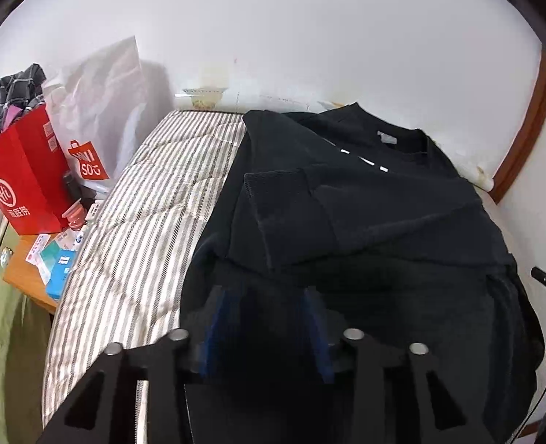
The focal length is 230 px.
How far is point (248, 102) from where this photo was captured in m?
0.346

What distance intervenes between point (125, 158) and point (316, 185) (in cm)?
34.4

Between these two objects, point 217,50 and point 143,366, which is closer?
point 143,366

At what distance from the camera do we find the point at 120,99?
275 millimetres

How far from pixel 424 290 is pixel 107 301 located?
28.2 cm

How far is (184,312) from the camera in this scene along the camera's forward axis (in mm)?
134

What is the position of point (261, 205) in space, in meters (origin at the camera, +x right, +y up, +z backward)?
(-0.009, 0.014, -0.189)

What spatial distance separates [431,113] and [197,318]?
1.825 ft

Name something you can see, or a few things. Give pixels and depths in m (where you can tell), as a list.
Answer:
- white plastic bag (97, 115): 0.255 m
- orange table (31, 273)
- red paper bag (24, 185)
- striped mattress (141, 214): 0.198 m
- black T-shirt (361, 214): 0.213 m
- folded sleeve (284, 200): 0.196 m

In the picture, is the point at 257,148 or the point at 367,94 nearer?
the point at 257,148

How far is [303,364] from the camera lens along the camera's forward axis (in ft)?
0.405

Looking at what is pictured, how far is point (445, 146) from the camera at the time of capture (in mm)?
411

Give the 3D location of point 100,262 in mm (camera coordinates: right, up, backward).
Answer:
(-155, -35, -156)

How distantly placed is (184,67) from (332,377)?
1.559 ft

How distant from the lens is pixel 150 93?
326mm

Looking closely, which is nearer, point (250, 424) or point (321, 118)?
point (250, 424)

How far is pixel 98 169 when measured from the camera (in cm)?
31.4

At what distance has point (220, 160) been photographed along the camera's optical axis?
27.2cm
